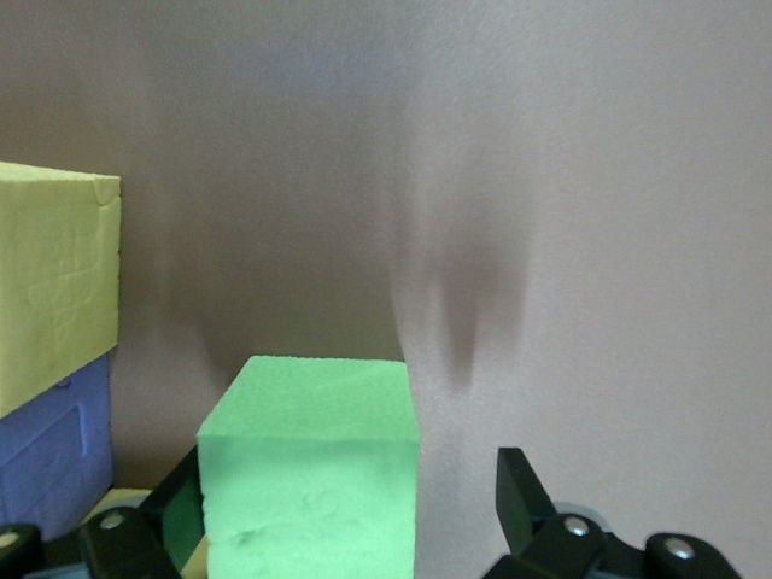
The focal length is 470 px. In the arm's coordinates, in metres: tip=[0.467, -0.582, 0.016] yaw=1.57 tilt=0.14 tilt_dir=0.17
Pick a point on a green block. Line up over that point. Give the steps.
Green block: pixel (309, 472)
Spot straight below the gripper: (360, 471)
Error right in the image ≈ -0.011 m
Error up in the image ≈ 0.025 m
Image right, in the arm's axes = (cos(yaw), sin(yaw)) = (cos(1.57), sin(1.57)) = (0.001, 1.000)
Image up, in the arm's axes = (-sin(yaw), cos(yaw)) = (-1.000, 0.001)
Move = error right × image right + error up × image up = -0.011 × (0.001, 1.000) + 0.025 × (-1.000, 0.001) = (-0.025, -0.011) m
Target = tip + move = (0.467, -0.582) + (-0.025, -0.011) = (0.442, -0.593) m
Length of the move = √((-0.025)² + (-0.011)²) = 0.027 m
Lined up before the move (within 0.02 m)? 0.027 ≥ 0.02, so no
